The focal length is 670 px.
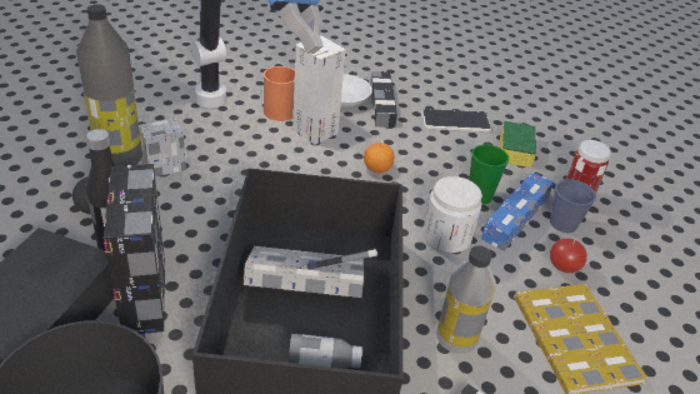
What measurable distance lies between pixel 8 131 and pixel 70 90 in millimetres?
184

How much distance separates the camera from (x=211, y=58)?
1386mm

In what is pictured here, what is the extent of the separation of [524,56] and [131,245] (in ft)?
4.100

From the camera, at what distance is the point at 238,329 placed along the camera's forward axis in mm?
1006

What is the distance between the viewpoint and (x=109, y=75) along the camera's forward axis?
114.2 centimetres

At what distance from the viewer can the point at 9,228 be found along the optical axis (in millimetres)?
1128

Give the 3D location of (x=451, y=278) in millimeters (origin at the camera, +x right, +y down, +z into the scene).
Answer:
(144, 115, 955)

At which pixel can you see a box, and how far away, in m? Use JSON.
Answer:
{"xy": [23, 302], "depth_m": 0.919}

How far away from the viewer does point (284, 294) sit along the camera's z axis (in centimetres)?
106.6

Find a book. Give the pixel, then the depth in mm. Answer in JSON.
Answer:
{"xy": [579, 339], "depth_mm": 1037}

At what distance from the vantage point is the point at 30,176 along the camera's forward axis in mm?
1233

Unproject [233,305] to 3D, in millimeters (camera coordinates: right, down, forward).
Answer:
(-181, 168, 1040)

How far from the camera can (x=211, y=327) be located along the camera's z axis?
2.997ft

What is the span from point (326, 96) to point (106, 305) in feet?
1.908

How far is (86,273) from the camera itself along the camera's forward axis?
3.179 feet
